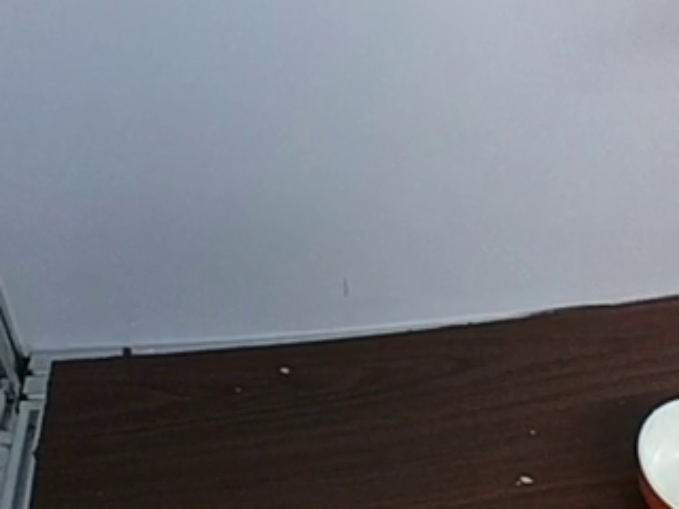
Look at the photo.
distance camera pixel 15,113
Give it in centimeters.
Somewhere near 47.7 cm.

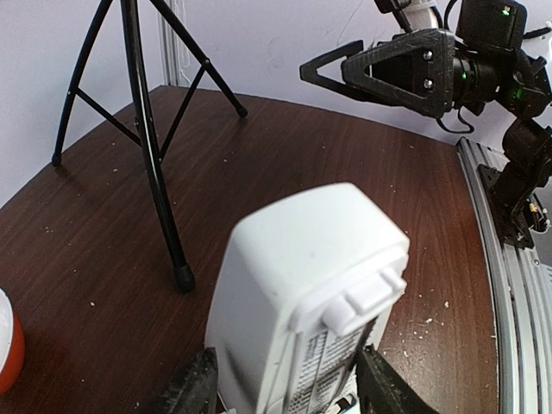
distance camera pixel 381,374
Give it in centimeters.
Somewhere near 7.2 cm.

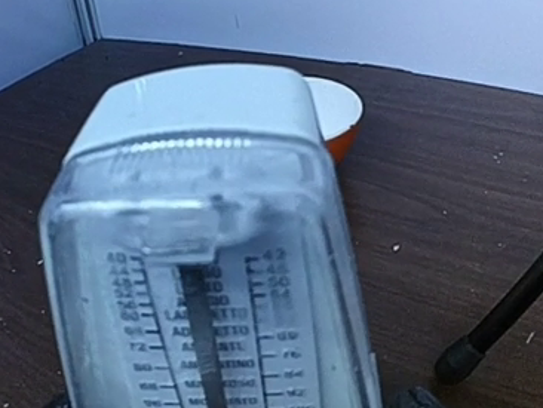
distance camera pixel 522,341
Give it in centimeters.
Somewhere near 25.5 cm.

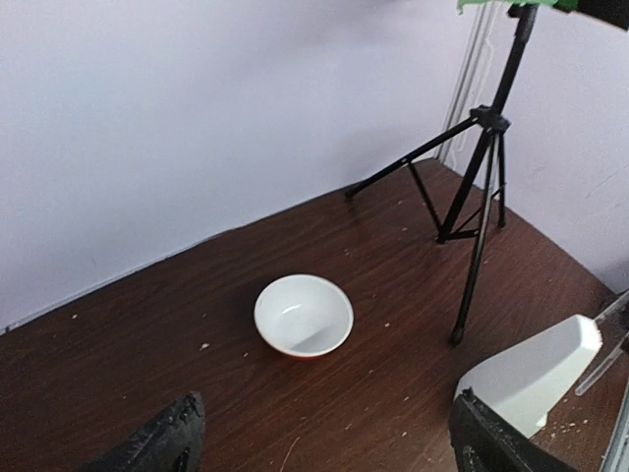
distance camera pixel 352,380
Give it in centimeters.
Somewhere near 38.9 cm.

